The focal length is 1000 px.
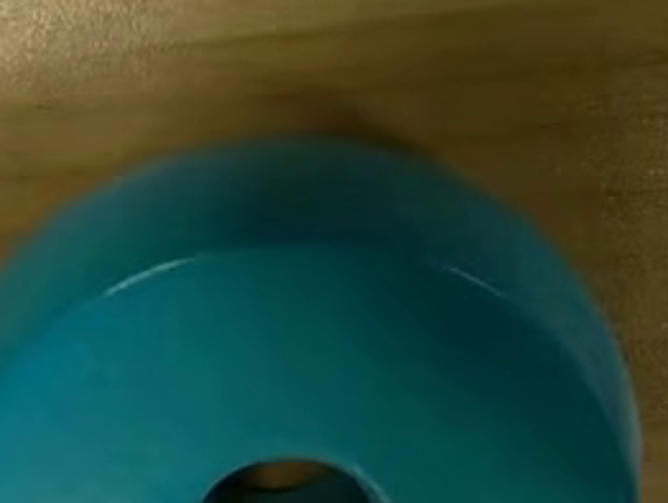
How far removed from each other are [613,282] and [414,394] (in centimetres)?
3.1

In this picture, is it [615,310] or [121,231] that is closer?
[121,231]

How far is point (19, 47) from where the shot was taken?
0.081 m

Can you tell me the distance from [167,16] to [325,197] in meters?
0.021

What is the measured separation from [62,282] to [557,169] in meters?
0.046

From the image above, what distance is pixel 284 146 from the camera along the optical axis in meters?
0.082

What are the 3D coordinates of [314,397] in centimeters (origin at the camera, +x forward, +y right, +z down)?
(7.7, -0.2, 1.1)

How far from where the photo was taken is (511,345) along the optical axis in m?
0.078

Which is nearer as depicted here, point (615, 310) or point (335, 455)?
point (335, 455)

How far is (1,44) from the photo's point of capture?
8.1 centimetres

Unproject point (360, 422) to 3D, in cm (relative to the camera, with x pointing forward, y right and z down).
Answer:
(7.8, 0.2, 1.3)

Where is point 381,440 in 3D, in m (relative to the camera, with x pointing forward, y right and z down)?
(0.079, 0.003, 0.015)

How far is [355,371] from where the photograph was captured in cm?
7.6

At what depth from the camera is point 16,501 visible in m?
0.077

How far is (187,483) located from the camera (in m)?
0.079

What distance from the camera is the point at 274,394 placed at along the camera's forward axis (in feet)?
0.250

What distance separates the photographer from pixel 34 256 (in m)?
0.079

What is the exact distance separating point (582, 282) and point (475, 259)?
26 mm

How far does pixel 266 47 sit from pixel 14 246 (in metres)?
0.029

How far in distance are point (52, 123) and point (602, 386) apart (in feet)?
0.165
